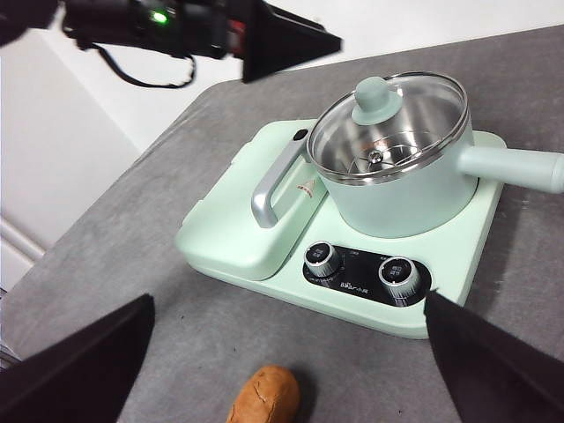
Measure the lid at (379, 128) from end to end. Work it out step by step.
Real size ≈ 15.5 cm
Endpoints: (312, 159), (464, 91)
Size in pixels = √((464 − 312)² + (159 − 91)²) = 167 px
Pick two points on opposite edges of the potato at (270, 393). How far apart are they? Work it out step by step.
Real size ≈ 5.6 cm
Endpoints: (239, 393), (299, 393)
Size in pixels = 299 − 239 = 60 px
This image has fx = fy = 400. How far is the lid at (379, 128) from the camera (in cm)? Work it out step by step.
Distance = focal length × real size / size in pixels = 400 × 15.5 / 167 = 37.1 cm
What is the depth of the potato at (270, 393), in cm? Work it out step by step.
Distance = focal length × real size / size in pixels = 400 × 5.6 / 60 = 37.3 cm
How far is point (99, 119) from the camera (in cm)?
145.7
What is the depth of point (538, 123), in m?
0.504
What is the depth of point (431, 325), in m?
0.116
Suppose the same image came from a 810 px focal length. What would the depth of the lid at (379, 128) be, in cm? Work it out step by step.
Distance = focal length × real size / size in pixels = 810 × 15.5 / 167 = 75.2 cm
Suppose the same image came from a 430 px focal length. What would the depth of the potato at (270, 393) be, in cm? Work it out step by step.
Distance = focal length × real size / size in pixels = 430 × 5.6 / 60 = 40.1 cm
